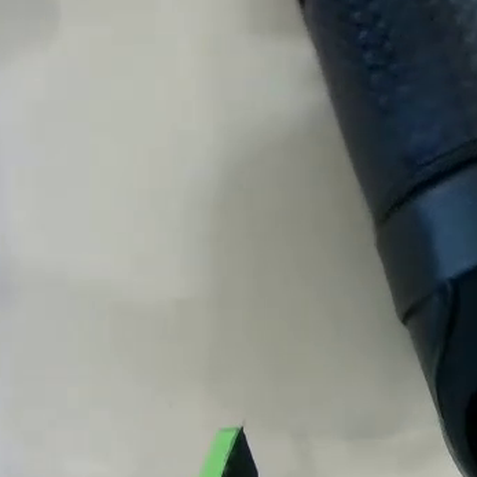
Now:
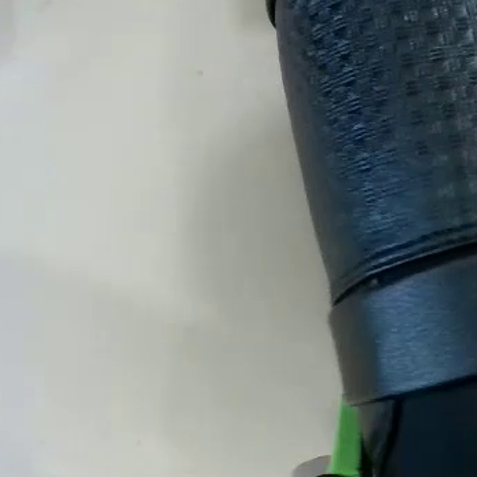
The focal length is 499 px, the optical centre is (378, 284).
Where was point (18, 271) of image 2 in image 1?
[59, 235]
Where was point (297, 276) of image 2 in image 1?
[327, 228]
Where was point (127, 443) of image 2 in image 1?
[159, 405]
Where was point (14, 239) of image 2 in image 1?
[56, 204]
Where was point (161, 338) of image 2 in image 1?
[198, 294]
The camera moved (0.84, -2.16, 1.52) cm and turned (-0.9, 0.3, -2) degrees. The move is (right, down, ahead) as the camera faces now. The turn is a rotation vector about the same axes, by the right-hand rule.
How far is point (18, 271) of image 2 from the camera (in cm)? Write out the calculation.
Same point in image 1: (59, 235)
Lens distortion: too large to triangulate
Estimated depth ≈ 15.4 cm
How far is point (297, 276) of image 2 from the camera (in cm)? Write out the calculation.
Same point in image 1: (327, 228)
Lens distortion: small
Corrected for the turn = (327, 228) rotated by (0.9, -0.3, 2) degrees = (326, 218)
Parallax in y = 218 − 276 = -58 px
Pixels from centre = 218 − 284 = -66 px
Depth = (focal length × move down − pixels from centre × move ahead) ÷ parallax = (499 × (-2.16) − (-66) × 1.52) ÷ (-58) = (-1077.84 − (-100.32)) ÷ (-58) = -977.52 ÷ (-58) = 16.9 cm
